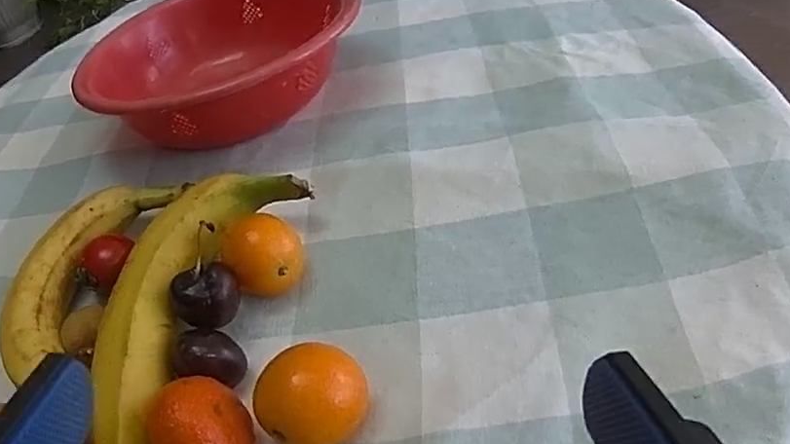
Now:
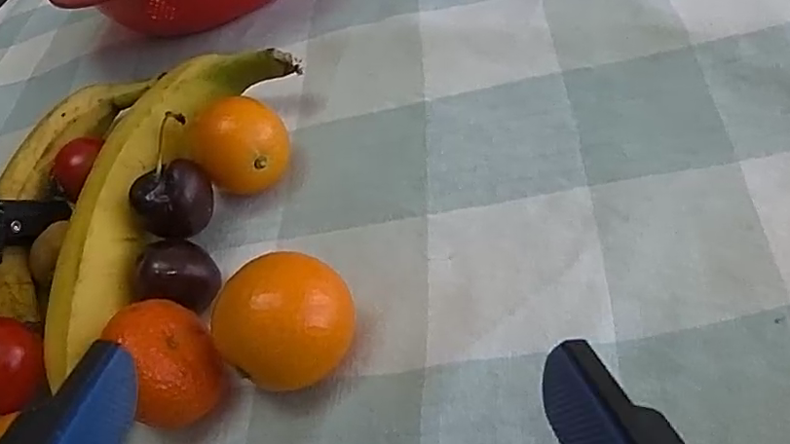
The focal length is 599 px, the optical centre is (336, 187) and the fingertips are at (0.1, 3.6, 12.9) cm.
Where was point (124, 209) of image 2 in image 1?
[164, 300]
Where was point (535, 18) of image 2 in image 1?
[506, 162]
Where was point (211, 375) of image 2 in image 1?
[248, 439]
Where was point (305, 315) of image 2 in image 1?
[333, 392]
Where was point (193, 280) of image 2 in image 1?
[228, 363]
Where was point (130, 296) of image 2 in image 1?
[171, 372]
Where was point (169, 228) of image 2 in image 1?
[203, 319]
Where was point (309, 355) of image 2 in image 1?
[335, 423]
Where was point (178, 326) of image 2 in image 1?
[222, 398]
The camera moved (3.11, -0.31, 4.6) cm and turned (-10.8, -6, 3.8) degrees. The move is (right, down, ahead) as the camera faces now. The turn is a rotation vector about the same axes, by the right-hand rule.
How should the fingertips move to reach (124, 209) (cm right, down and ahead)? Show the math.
In image 1: (164, 300)
Lens distortion: small
With the camera's turn undone = (164, 300) rotated by (10.8, 6, -3.8) degrees = (237, 193)
Parallax in x = 237 - 124 = 113 px
Pixels from centre = 237 - 336 = -99 px
Depth = (focal length × move right - pixels from centre × move ahead) / parallax = (599 × 3.11 - (-99) × 4.6) / 113 = (1862.89 - (-455.4)) / 113 = 2318.29 / 113 = 20.5 cm
Right of the camera ≈ -7.6 cm
Down from the camera ≈ 0.8 cm
Offset = (right, down, depth) - fingertips = (-7.6, 0.8, 20.5) - (0.1, 3.6, 12.9) = (-7.7, -2.8, 7.6) cm
Is that point where the fingertips would close? no
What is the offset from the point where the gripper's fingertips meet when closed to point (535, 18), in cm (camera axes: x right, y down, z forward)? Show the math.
In image 1: (506, 162)
Lens distortion: too large to triangulate
Depth ≈ 23.1 cm
Right of the camera ≈ 8.2 cm
Down from the camera ≈ -7.0 cm
Offset = (right, down, depth) - fingertips = (8.2, -7.0, 23.1) - (0.1, 3.6, 12.9) = (8.1, -10.6, 10.2) cm
Is that point where the fingertips would close? no
